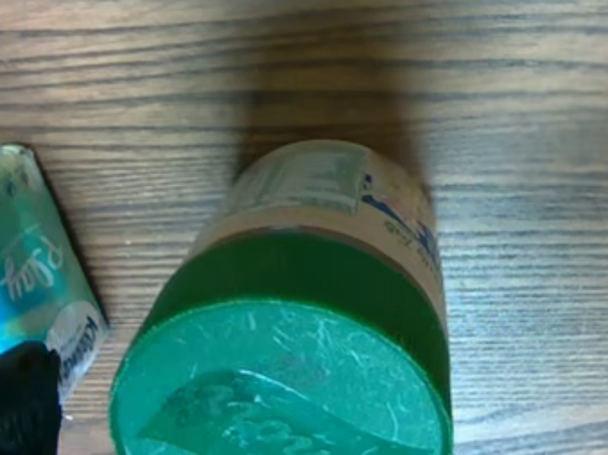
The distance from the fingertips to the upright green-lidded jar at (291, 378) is 14 millimeters.
